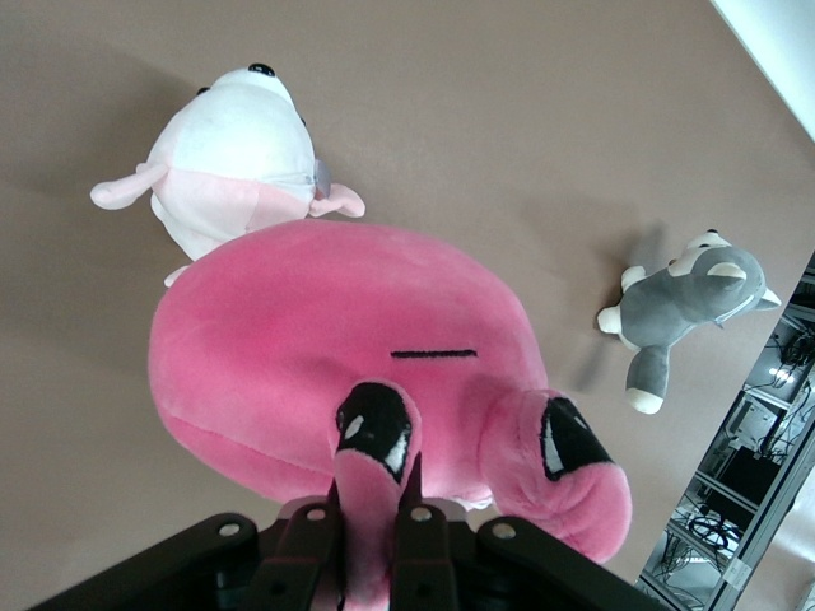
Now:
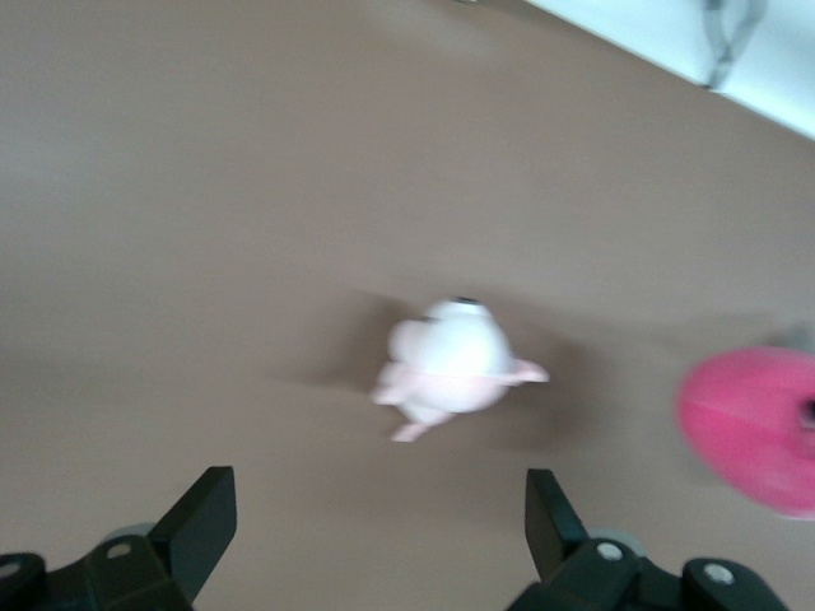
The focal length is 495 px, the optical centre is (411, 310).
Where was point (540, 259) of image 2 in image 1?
[397, 74]
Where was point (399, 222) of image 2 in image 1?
out of view
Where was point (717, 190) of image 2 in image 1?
[617, 46]
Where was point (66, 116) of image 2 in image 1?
out of view
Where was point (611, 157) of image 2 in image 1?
out of view
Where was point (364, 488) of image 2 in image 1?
[113, 345]
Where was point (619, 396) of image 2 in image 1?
hidden
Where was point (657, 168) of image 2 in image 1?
out of view
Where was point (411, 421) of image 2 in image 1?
[190, 263]
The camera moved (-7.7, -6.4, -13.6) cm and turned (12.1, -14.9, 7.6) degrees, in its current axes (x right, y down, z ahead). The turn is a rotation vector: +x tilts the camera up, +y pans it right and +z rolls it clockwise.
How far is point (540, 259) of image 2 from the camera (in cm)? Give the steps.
In image 1: (397, 74)
Lens distortion: small
Without the rotation = (397, 74) rotated by (-12.1, 14.9, -7.6) degrees = (501, 185)
Disparity in y = 185 - 259 = -74 px
Pixels from centre = 185 - 310 = -125 px
Depth = (focal length × move down - pixels from centre × move ahead) / disparity = (495 × (-6.4) - (-125) × (-13.6)) / (-74) = (-3168 - 1700) / (-74) = -4868 / (-74) = 65.8 cm
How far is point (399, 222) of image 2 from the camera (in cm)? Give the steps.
In image 1: out of view, so can't triangulate
Depth ≈ 59.7 cm
